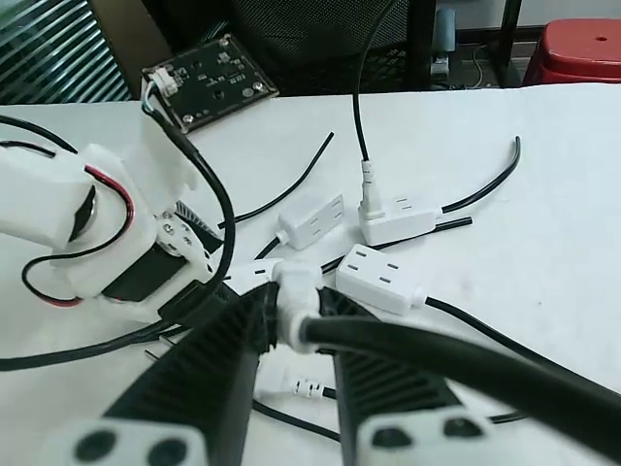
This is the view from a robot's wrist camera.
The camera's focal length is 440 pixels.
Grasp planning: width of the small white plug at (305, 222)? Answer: 0.031 meters.
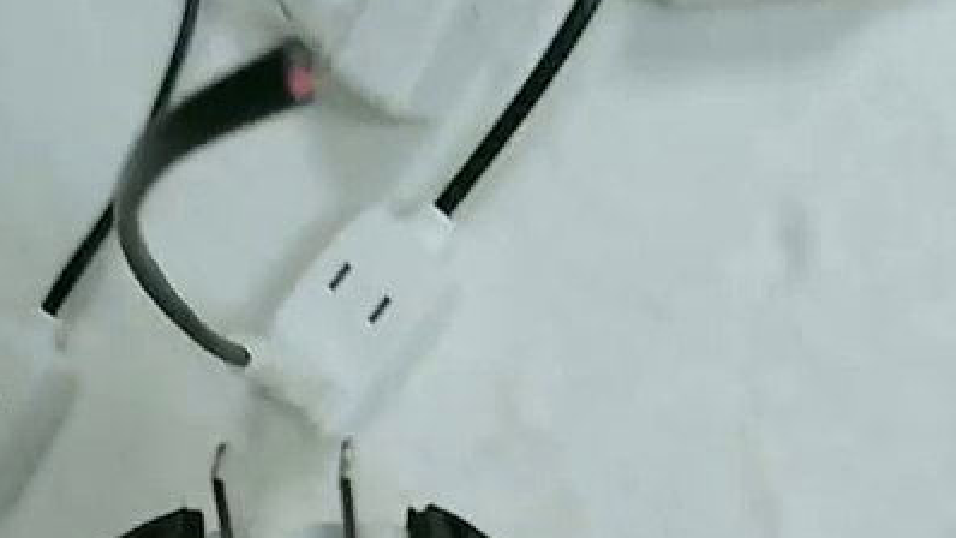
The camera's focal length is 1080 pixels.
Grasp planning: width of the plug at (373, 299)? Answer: 0.034 meters.
